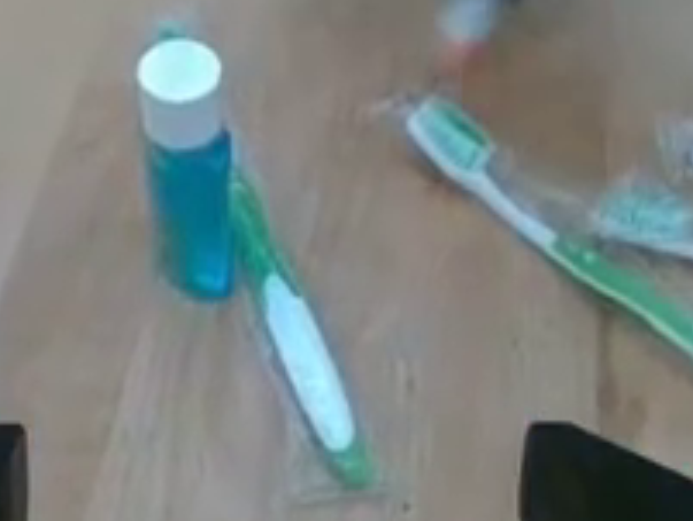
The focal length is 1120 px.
I'm checking: the blue-capped tubes @ (184, 167) further than 20 centimeters from the camera? Answer in JSON.
Answer: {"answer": true}
How far apart are the blue-capped tubes @ (184, 167) and the spot at pixel (377, 426) in real space, point to point in centimetres? Answer in JSON.
Answer: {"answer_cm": 9.6}
Distance, the spot at pixel (12, 305) to the spot at pixel (270, 515) in centimetres? Answer in JSON.
Answer: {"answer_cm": 10.7}
If I'm looking through this camera, how far away is the spot at pixel (370, 515) in centimetres? Answer in JSON.
Answer: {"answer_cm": 32.0}
Give the depth of the spot at pixel (377, 426) relative to the camera. I need it in centimetres. Answer in JSON.
Answer: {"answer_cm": 33.5}
What's the spatial distance between the spot at pixel (325, 439) and the spot at pixel (167, 108) in centimetres? Answer in JSON.
Answer: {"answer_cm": 10.7}
